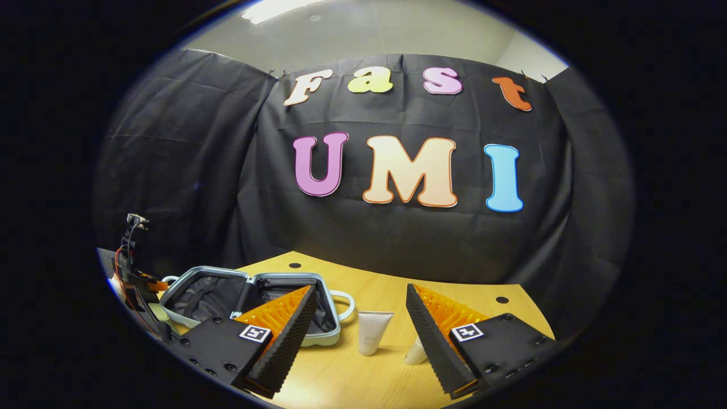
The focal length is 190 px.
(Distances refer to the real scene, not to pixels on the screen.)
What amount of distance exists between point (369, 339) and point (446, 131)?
828mm

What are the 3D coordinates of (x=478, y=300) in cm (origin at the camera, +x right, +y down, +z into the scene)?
(38.4, 34.8, 45.4)

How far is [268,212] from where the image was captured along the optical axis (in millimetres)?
906

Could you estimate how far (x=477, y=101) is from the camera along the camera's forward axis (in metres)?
0.587

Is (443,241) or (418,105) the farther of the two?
(418,105)

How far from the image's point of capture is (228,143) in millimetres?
803

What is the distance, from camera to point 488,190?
55.9cm

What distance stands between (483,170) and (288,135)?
38.28 inches

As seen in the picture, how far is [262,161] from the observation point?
0.898 metres

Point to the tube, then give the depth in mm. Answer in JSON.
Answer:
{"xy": [372, 332], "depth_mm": 263}

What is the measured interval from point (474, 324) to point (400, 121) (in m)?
0.850

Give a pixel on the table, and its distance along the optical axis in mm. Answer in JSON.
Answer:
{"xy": [386, 290], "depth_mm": 578}

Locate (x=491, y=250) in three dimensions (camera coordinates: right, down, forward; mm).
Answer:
(482, 177, 553)

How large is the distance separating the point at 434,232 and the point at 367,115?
675 millimetres

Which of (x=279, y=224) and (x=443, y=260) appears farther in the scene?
(x=279, y=224)

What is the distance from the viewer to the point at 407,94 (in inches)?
29.06

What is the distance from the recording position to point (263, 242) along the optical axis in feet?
3.055

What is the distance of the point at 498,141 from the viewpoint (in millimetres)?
546
